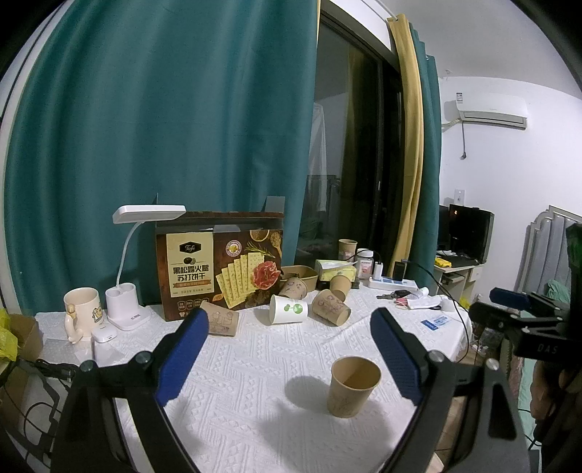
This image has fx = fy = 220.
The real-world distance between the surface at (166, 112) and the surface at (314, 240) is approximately 1.3 metres.
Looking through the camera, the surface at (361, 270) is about 0.8 metres away.
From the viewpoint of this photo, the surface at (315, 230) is 1.6 metres away.
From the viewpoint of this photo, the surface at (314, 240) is 1.6 metres away.
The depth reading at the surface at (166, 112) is 0.4 metres.
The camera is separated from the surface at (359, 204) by 1.4 metres.
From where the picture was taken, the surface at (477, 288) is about 1.5 metres away.
